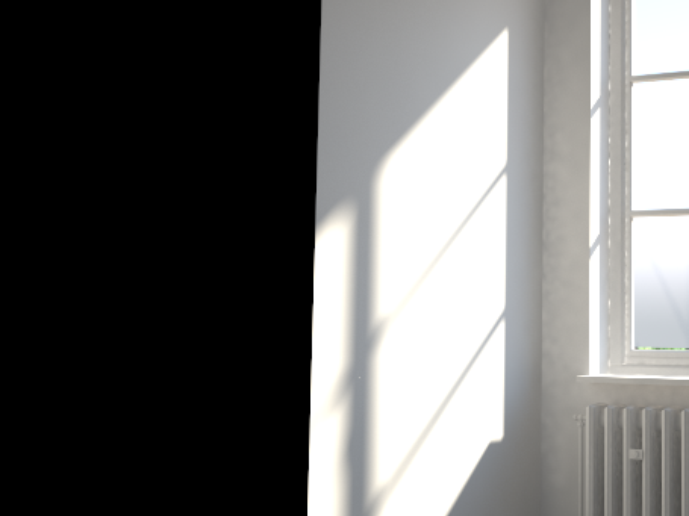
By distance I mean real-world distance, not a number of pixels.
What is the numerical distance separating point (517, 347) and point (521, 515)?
538mm

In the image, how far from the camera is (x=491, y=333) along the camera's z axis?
4191 millimetres

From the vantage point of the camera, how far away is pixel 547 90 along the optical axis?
14.8 ft

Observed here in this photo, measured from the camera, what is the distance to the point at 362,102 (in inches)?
143

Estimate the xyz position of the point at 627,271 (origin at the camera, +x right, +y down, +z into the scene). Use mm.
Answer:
(957, 48, 4477)

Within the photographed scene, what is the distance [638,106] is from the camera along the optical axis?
4.51 metres

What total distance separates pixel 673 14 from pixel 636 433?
1423 mm

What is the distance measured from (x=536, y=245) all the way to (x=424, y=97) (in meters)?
0.81

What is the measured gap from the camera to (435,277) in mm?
3928

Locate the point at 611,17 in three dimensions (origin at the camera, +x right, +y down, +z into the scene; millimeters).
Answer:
(921, -832, 4545)

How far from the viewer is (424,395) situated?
387 cm

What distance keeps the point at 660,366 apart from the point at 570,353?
11.9 inches

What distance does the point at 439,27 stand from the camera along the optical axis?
156 inches

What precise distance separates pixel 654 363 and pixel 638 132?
788mm

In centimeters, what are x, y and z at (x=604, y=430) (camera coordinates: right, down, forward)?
(81, 54, 415)

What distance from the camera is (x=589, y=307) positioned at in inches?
172

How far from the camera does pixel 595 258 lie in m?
4.41

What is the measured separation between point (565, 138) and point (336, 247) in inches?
49.1
